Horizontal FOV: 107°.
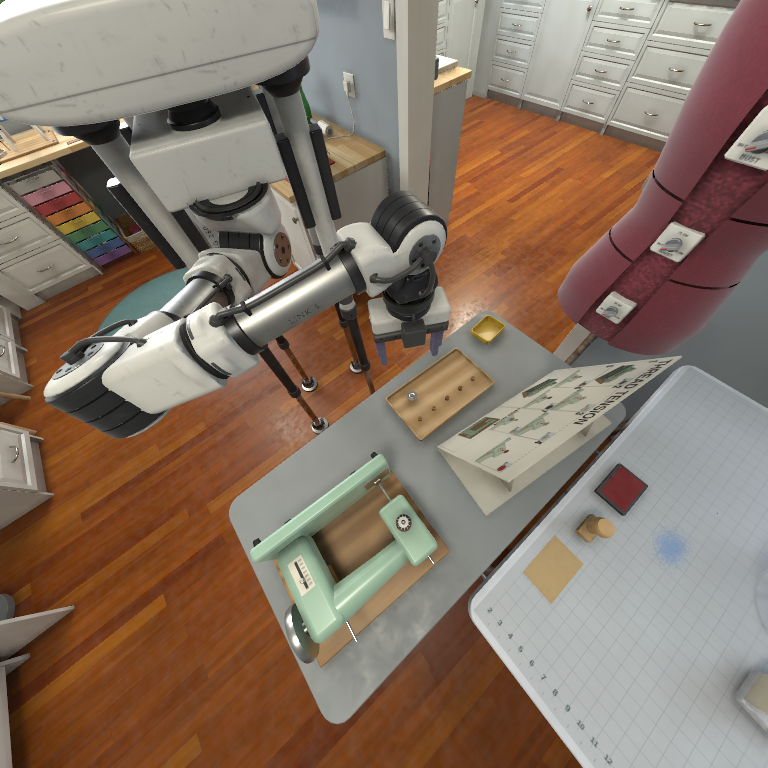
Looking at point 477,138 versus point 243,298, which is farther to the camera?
point 477,138

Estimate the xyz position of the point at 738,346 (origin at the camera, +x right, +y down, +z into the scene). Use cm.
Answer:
(106.5, -11.3, 84.7)

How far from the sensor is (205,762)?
1.016 metres

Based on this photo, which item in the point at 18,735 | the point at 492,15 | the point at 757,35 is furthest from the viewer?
the point at 492,15

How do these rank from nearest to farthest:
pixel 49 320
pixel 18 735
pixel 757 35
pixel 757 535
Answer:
pixel 757 35 < pixel 757 535 < pixel 18 735 < pixel 49 320

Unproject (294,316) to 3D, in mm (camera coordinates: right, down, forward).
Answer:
(-91, -68, 286)

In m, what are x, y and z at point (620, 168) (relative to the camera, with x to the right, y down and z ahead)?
(2.130, -1.941, 2.538)

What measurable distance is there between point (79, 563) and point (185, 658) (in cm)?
72.9

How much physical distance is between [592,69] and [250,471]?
4.419 m

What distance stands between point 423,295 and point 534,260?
2194 mm

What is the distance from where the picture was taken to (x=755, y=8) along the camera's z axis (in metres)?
0.377

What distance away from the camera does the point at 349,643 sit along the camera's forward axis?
571mm

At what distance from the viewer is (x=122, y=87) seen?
0.341 metres

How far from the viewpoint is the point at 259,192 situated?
453 mm

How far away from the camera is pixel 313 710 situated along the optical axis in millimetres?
1057

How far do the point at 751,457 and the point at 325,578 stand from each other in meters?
1.019

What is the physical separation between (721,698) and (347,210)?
203.5 cm

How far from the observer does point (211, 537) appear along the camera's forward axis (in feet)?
4.478

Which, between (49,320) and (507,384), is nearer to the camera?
(507,384)

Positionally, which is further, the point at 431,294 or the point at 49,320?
the point at 49,320

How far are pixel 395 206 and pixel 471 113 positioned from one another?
4353mm

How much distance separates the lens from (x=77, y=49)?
12.18 inches

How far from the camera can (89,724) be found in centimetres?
108.7
